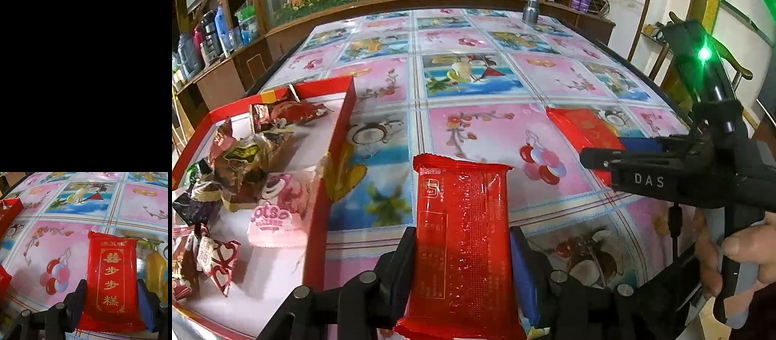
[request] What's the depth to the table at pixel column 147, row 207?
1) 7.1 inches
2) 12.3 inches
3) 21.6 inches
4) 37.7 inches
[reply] 1)
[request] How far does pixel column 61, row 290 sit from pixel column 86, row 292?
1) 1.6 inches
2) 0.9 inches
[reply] 1)
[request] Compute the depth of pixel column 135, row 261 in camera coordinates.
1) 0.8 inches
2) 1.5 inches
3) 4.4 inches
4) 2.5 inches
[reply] 3)
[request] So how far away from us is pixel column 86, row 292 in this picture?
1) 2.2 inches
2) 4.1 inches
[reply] 2)
